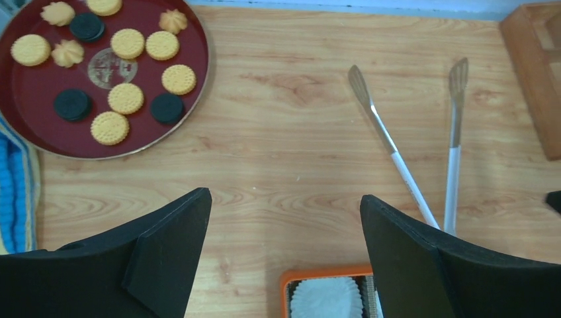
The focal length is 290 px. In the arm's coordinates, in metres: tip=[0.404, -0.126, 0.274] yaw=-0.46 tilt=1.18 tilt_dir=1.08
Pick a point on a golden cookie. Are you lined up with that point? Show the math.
Golden cookie: at (125, 99)
Going straight down, the gripper lands at: (272, 231)
Error right in the image ≈ -0.218 m
Error up in the image ≈ 0.177 m
Image right, in the arm's axes = (cos(yaw), sin(yaw)) = (cos(-0.46), sin(-0.46)) = (0.896, -0.444)
Image up, in the arm's axes = (-sin(yaw), cos(yaw)) = (0.444, 0.896)
Move = error right · image right + error up · image up = -0.218 · (0.896, -0.444) + 0.177 · (0.444, 0.896) = (-0.117, 0.255) m
New position = tip + move = (0.404, -0.126) + (-0.117, 0.255) = (0.287, 0.129) m
Length of the move = √((-0.117)² + 0.255²) = 0.281 m
Lined up (within 0.02 m)? 0.281 ≥ 0.02, so no
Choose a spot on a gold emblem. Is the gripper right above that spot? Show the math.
Gold emblem: at (112, 71)
Going straight down, the gripper lands at: (272, 231)
Error right in the image ≈ -0.251 m
Error up in the image ≈ 0.229 m
Image right, in the arm's axes = (cos(yaw), sin(yaw)) = (cos(-0.46), sin(-0.46)) = (0.896, -0.444)
Image up, in the arm's axes = (-sin(yaw), cos(yaw)) = (0.444, 0.896)
Move = error right · image right + error up · image up = -0.251 · (0.896, -0.444) + 0.229 · (0.444, 0.896) = (-0.123, 0.317) m
New position = tip + move = (0.404, -0.126) + (-0.123, 0.317) = (0.281, 0.191) m
Length of the move = √((-0.123)² + 0.317²) = 0.340 m
Lined up (within 0.02 m)? 0.340 ≥ 0.02, so no
